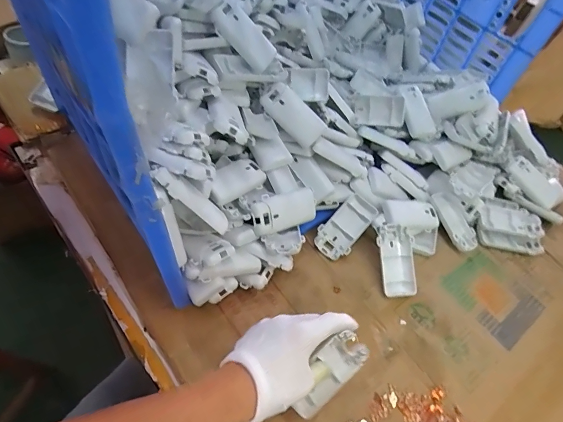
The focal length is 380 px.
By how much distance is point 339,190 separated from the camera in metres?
0.535

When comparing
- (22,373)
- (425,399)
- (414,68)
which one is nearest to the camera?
(425,399)

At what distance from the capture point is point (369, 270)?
0.524 metres

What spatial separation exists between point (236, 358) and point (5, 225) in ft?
3.326

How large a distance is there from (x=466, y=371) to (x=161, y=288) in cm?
38.2

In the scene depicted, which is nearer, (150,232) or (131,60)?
(150,232)

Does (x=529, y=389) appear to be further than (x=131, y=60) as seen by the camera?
Yes

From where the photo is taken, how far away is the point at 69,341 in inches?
38.72

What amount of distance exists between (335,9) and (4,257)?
3.549ft

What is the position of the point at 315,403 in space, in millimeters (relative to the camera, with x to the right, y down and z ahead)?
(35, 199, 390)

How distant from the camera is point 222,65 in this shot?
1.579ft

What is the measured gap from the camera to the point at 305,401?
1.280 ft

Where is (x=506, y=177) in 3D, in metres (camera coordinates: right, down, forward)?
(0.363, -0.055, 0.609)

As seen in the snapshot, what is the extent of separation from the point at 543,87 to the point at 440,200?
1461mm

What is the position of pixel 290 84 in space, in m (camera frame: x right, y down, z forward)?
(0.012, -0.172, 0.515)

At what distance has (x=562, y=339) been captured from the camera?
488 millimetres

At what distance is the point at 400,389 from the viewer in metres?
0.435

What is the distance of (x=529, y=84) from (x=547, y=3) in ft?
4.235

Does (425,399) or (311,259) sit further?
(311,259)

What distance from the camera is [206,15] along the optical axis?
1.465ft

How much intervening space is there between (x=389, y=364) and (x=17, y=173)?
3.301ft

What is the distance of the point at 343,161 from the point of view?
53.0 centimetres

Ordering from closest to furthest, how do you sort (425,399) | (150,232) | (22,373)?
(150,232)
(425,399)
(22,373)
